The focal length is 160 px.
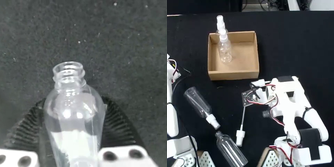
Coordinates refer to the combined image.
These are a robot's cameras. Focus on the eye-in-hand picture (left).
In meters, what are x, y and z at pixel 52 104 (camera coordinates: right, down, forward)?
(-0.023, 0.015, 0.114)

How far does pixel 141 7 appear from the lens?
3.86 inches

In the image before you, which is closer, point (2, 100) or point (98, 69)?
point (98, 69)

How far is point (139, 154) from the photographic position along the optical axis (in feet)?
0.260

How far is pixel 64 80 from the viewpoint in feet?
0.363

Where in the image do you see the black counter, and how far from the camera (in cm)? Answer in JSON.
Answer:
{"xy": [134, 41], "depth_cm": 10.7}

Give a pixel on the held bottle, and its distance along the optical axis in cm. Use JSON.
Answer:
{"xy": [71, 118], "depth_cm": 11.1}

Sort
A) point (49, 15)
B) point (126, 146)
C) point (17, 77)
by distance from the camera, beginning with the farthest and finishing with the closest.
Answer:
1. point (17, 77)
2. point (49, 15)
3. point (126, 146)

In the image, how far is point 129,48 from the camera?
0.110 m

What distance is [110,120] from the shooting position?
0.350 feet

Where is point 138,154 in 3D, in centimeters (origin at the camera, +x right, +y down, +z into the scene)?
(2.7, 3.5, 7.9)

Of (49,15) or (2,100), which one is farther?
(2,100)

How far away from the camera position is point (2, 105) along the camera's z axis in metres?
0.141

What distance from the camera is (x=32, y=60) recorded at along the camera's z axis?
119mm

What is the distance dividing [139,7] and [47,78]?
0.081 meters

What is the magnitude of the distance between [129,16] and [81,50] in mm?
37

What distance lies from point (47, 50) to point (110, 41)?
4.5 cm

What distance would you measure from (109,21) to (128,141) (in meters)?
0.074

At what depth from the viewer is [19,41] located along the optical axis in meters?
0.114
